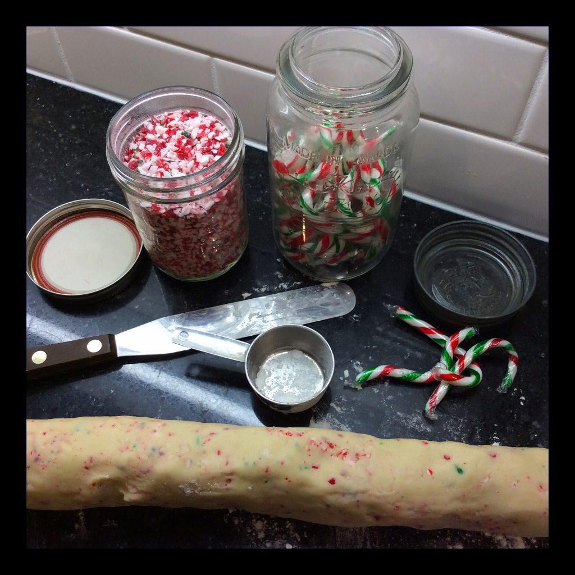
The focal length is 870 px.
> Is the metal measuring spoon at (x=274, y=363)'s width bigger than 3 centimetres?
yes
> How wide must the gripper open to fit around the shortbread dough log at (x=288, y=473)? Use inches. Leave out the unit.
1.9
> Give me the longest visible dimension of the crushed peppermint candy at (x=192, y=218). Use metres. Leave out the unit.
0.104
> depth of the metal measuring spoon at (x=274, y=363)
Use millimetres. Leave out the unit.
543
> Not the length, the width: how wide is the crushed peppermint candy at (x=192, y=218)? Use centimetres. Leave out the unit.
6.9
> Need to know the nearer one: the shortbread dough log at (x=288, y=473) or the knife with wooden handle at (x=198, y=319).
shortbread dough log
